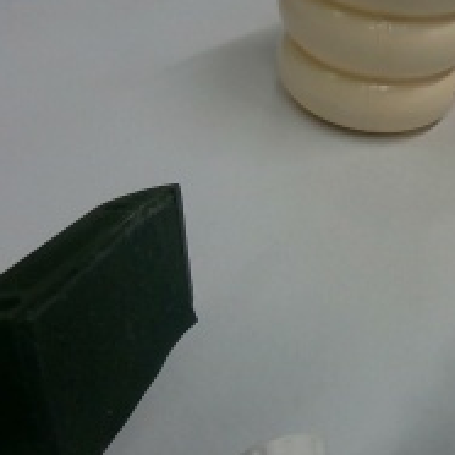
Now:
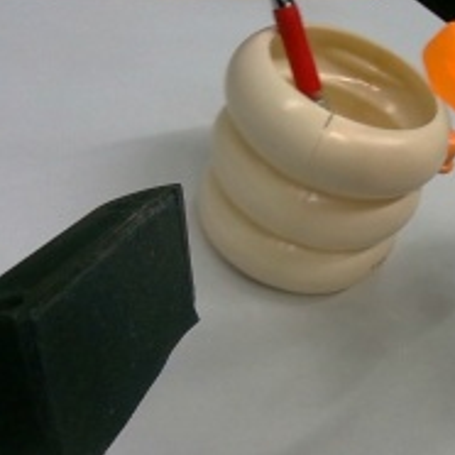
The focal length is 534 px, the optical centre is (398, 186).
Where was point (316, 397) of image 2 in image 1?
[444, 205]
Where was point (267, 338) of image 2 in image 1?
[384, 173]
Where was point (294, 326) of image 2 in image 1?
[403, 160]
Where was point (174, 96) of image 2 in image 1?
[219, 14]
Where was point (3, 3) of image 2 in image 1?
out of view
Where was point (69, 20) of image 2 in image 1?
out of view
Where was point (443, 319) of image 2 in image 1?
out of view
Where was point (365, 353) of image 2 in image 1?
out of view
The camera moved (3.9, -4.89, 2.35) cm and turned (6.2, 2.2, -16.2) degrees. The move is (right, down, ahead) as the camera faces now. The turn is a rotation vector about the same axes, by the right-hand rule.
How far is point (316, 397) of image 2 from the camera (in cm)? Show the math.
In image 1: (444, 205)
Lens distortion: small
Corrected for the turn = (444, 205) rotated by (-6.2, -2.2, 16.2) degrees = (409, 272)
Parallax in y = 272 - 397 = -125 px
Pixels from centre = 272 - 186 = 86 px
Depth = (focal length × move down - pixels from centre × move ahead) / parallax = (534 × (-4.89) - 86 × 2.35) / (-125) = (-2611.26 - 202.1) / (-125) = -2813.36 / (-125) = 22.5 cm
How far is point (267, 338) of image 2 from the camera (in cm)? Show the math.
In image 1: (384, 173)
Lens distortion: small
Corrected for the turn = (384, 173) rotated by (-6.2, -2.2, 16.2) degrees = (360, 224)
Parallax in y = 224 - 338 = -114 px
Pixels from centre = 224 - 186 = 38 px
Depth = (focal length × move down - pixels from centre × move ahead) / parallax = (534 × (-4.89) - 38 × 2.35) / (-114) = (-2611.26 - 89.3) / (-114) = -2700.56 / (-114) = 23.7 cm
